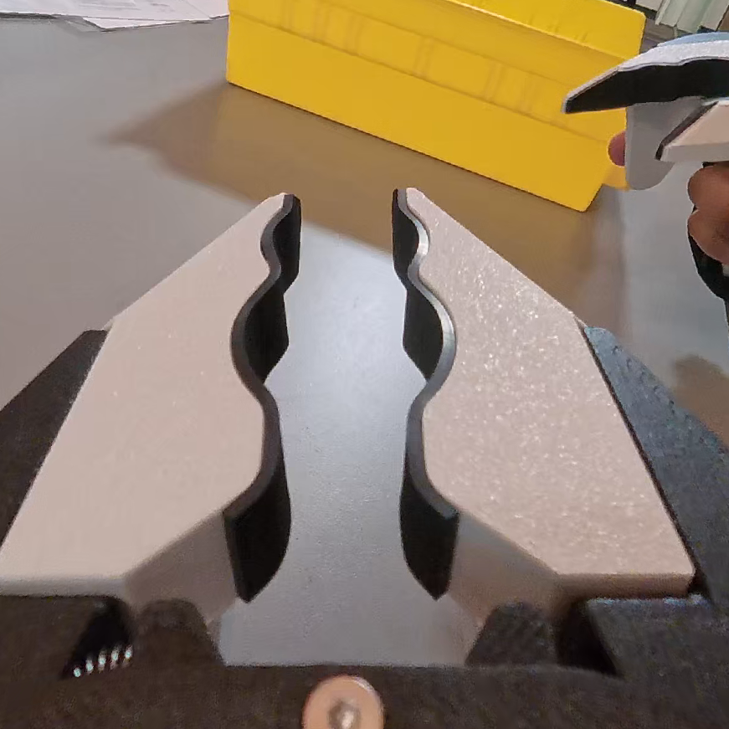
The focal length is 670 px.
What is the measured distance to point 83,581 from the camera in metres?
0.067

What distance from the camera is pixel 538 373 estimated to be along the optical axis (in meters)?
0.089

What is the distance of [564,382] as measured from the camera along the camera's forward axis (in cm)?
8.7

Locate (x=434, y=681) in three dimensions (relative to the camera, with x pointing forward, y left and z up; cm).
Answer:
(5.7, -0.5, -2.4)

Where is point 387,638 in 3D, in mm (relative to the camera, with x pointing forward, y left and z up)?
(194, -6, -70)

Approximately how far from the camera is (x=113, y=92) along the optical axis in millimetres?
396

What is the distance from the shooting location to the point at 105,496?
7.4 cm

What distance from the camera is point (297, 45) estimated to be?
1.362 ft

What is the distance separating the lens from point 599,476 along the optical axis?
0.251 feet

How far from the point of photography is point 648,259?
0.409 m

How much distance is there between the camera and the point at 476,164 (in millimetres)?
435
